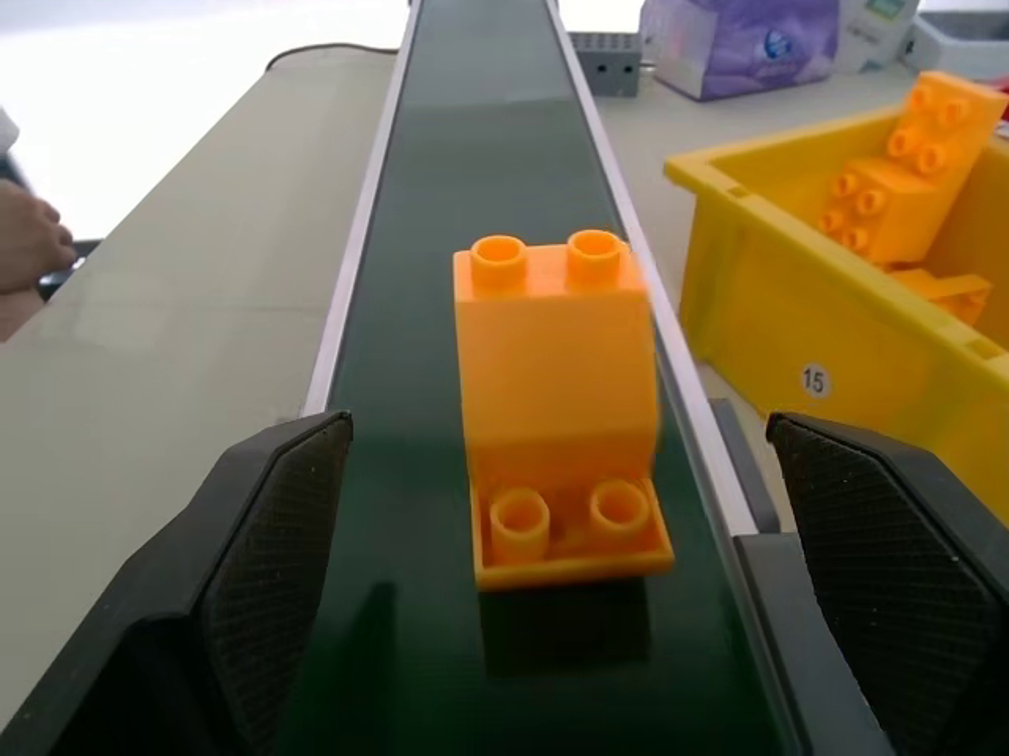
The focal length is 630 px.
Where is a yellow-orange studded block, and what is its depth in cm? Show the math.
Location: (555, 339)
Endpoints: (545, 246), (575, 580)
Span in the image = sqrt((575 - 545)^2 + (580 - 246)^2) = 335 px
Real span ≈ 5.4 cm
Distance = focal length * real span / span in the image = 630 * 5.4 / 335 = 10.2 cm
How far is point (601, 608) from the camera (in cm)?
10.3
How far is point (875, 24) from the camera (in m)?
0.483
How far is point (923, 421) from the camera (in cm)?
16.3
